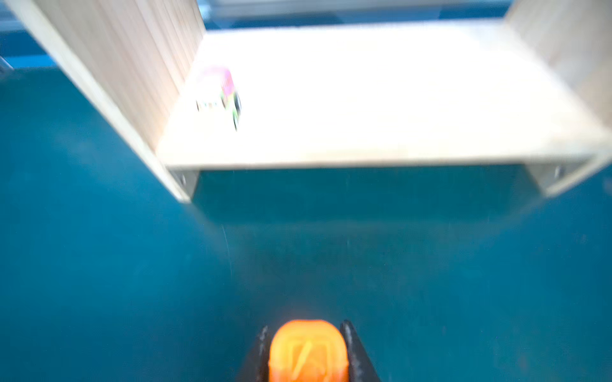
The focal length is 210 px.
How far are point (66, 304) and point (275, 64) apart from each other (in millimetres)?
290

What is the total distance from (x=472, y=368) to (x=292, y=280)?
14.6 centimetres

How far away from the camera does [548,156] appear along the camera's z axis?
0.558 feet

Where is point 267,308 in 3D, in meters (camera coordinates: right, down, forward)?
(-0.029, 0.076, 0.178)

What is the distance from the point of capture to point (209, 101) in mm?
162

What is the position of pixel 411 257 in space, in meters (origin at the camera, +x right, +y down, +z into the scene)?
(0.100, 0.041, 0.196)

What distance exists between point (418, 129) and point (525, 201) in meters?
0.149

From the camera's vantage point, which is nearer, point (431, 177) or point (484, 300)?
point (484, 300)

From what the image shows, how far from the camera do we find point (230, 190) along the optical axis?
0.235 meters

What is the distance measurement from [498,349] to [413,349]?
0.213ft

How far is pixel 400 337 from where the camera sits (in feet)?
0.546

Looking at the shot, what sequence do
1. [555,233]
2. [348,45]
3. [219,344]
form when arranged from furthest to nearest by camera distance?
[348,45]
[555,233]
[219,344]

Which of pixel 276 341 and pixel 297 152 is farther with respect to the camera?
pixel 297 152

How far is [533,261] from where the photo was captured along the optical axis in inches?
7.64

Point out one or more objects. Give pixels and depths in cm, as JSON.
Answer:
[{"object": "orange-topped toy vehicle", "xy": [308, 350], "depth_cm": 6.9}]

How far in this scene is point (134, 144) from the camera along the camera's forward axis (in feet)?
0.531

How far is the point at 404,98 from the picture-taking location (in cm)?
20.6

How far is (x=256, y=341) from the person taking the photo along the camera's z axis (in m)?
0.077
